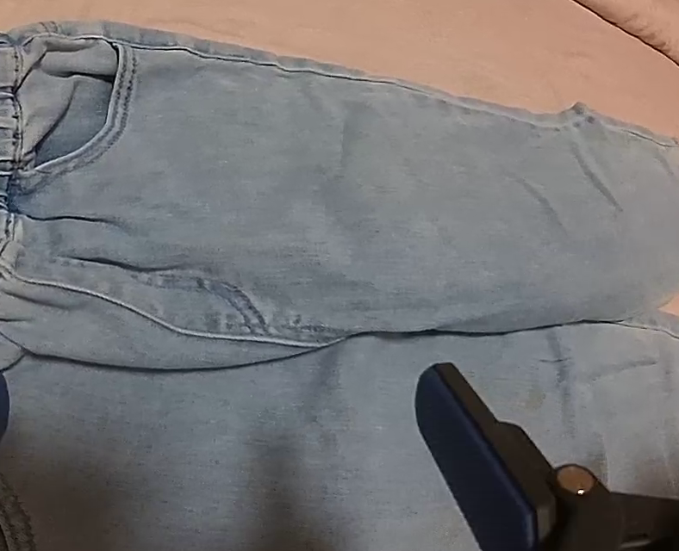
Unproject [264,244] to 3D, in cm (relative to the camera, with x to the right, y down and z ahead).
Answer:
(-3.1, -1.3, 22.1)

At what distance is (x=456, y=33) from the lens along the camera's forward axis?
42.4 cm

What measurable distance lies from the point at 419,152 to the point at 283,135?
83 mm

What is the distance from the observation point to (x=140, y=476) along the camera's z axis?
16.6 cm

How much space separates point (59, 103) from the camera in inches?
8.15

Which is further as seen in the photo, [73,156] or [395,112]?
[395,112]

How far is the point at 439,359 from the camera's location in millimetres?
240

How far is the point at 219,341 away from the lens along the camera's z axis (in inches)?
7.55

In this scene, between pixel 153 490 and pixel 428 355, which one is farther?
pixel 428 355

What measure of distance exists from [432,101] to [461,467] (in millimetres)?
290

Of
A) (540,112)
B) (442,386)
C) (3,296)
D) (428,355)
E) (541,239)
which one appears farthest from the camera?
(540,112)

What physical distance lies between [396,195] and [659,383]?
224 millimetres

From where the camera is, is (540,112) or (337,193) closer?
(337,193)

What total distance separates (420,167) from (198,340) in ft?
0.54

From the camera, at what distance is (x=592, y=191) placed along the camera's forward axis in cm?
35.4

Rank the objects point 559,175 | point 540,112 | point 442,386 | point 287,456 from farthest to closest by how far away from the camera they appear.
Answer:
point 540,112 > point 559,175 > point 287,456 > point 442,386

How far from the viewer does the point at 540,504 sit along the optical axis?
0.08 m

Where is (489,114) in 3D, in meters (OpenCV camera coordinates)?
(0.114, -0.114, 0.366)

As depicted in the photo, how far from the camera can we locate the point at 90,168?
209 millimetres

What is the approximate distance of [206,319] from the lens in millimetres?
193

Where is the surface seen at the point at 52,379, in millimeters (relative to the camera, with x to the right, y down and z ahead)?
(-100, 39, 167)

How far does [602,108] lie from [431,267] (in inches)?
14.26

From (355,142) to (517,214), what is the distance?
10.7 centimetres
